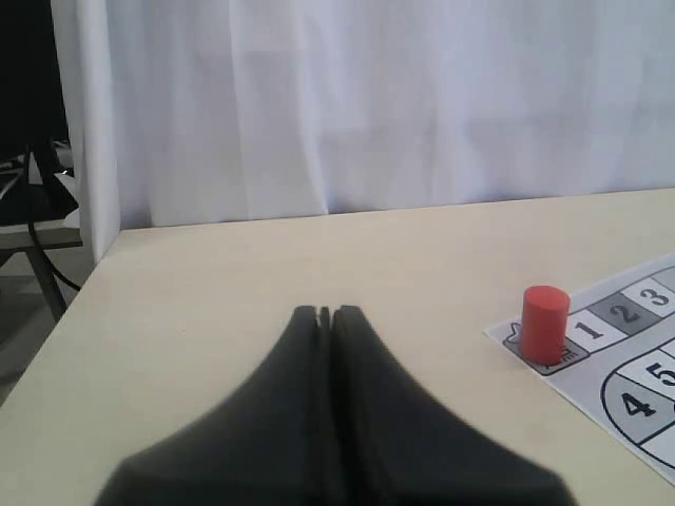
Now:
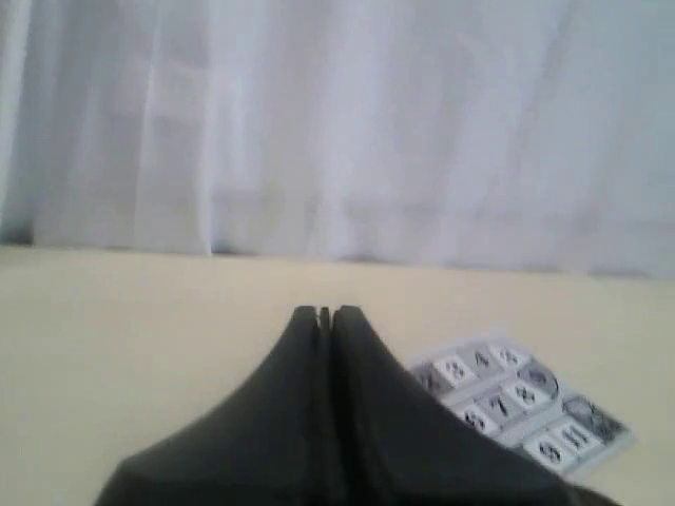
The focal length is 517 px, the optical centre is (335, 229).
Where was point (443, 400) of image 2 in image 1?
[645, 323]
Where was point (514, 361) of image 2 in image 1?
out of view
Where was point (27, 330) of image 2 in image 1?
[152, 297]
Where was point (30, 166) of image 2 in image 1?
[134, 139]
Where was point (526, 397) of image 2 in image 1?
out of view
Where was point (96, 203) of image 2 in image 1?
[203, 170]
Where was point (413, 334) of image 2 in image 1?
[583, 259]
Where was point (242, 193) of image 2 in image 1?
[349, 135]
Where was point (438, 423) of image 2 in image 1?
on the gripper
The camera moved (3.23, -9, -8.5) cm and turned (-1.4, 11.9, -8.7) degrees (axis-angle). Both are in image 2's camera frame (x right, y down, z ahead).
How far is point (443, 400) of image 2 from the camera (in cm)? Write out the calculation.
Match in image 1: (645, 323)
Lens distortion: small
With the camera's turn undone = (645, 323) rotated by (1.4, -11.9, 8.7) degrees = (498, 336)
Parallax in y = 336 - 400 = -64 px
Pixels from centre = 336 - 229 = 107 px
Depth = (focal length * move down - pixels from centre * move ahead) / parallax = (517 * (-9) - 107 * (-8.5)) / (-64) = (-4653 - (-909.5)) / (-64) = -3743.5 / (-64) = 58.5 cm
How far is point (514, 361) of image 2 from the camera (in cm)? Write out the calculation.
Match in image 1: out of view, so can't triangulate
Estimated depth ~ 66.8 cm
